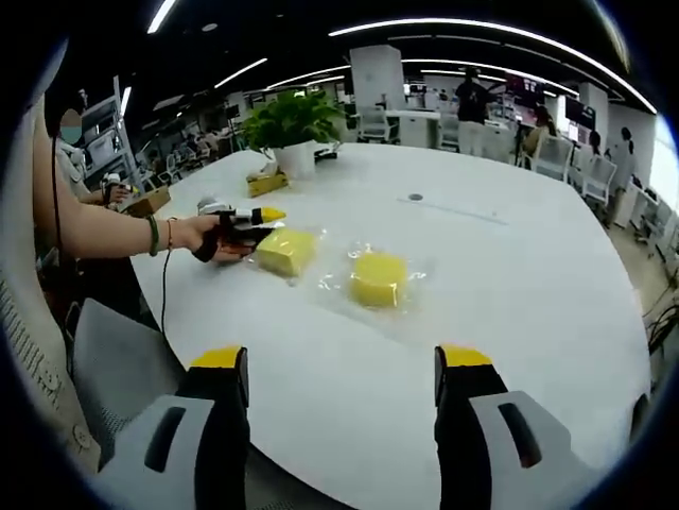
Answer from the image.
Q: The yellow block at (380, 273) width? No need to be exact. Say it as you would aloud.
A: Seven centimetres
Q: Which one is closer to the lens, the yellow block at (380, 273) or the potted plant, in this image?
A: The yellow block
